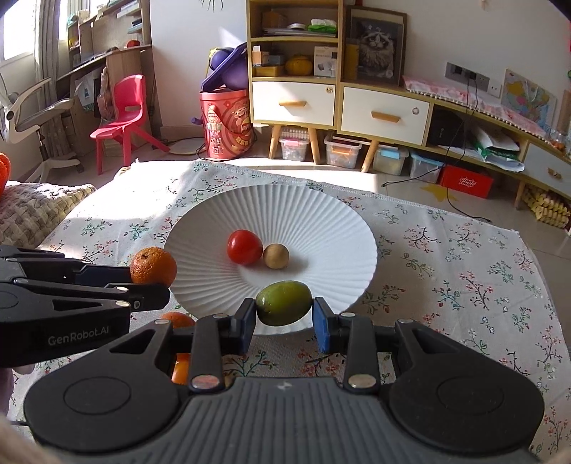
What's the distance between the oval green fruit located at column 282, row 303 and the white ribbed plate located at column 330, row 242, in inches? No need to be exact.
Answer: About 6 in.
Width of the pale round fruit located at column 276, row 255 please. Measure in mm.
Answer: About 27 mm.
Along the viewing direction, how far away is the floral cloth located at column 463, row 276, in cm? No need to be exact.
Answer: Around 27 cm.
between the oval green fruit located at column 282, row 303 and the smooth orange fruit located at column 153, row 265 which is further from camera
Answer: The smooth orange fruit is farther.
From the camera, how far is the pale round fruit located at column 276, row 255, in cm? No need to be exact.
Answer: Depth: 26 cm.
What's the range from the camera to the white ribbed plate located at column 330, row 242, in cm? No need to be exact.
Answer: About 28 cm from the camera.
